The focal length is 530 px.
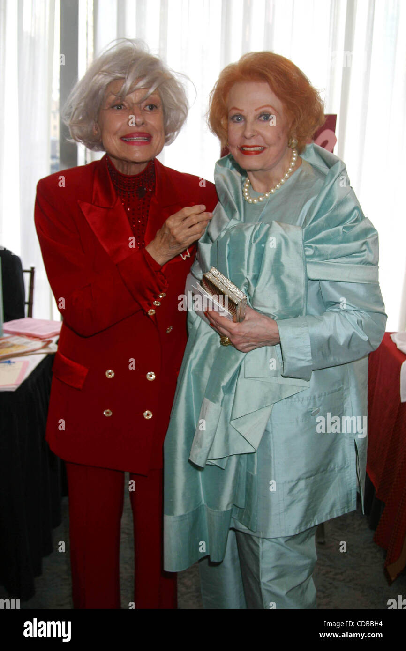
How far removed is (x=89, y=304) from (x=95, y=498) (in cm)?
55

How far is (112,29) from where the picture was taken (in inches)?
131

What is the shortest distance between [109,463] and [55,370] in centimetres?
28

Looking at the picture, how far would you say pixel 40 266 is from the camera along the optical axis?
3676 millimetres

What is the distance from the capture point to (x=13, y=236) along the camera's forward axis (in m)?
3.66

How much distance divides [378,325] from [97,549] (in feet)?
3.18

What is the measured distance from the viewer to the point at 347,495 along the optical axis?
1280 mm

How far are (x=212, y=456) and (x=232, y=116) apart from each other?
0.77 m

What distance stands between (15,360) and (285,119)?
4.60 feet

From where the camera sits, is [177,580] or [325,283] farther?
[177,580]

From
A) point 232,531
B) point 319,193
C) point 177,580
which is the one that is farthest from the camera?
point 177,580

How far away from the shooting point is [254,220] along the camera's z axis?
1.23 m

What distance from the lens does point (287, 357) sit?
3.71ft

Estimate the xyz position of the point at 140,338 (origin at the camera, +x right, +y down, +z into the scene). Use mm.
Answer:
(-158, 33, 1356)

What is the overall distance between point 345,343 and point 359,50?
2.87 m

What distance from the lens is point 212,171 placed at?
352cm

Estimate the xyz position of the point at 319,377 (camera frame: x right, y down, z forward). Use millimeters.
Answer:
(266, 119, 1222)

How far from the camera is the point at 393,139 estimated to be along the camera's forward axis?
3.42 meters

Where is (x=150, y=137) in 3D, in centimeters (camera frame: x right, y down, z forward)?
(-13, -46, 132)

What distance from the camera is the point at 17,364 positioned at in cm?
202

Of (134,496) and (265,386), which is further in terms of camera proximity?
(134,496)

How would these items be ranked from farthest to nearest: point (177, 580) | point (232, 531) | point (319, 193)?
1. point (177, 580)
2. point (232, 531)
3. point (319, 193)
